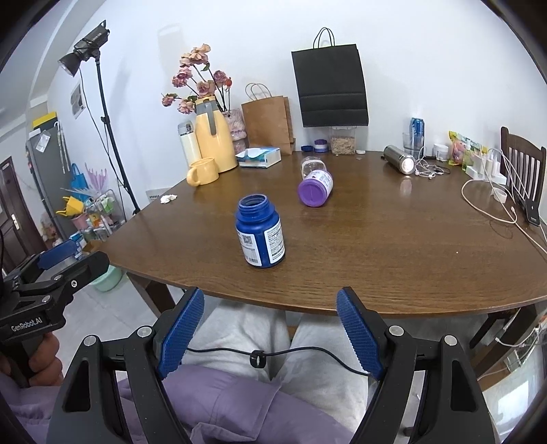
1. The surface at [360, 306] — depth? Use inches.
Approx. 3.5 in
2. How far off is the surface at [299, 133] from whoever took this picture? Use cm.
Approx. 86.3 cm
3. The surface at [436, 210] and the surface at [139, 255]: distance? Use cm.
Approx. 67.0 cm
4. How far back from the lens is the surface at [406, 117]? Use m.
Approx. 0.652 m
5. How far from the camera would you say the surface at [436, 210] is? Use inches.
Approx. 14.3 in
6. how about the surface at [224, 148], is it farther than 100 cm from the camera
Nope
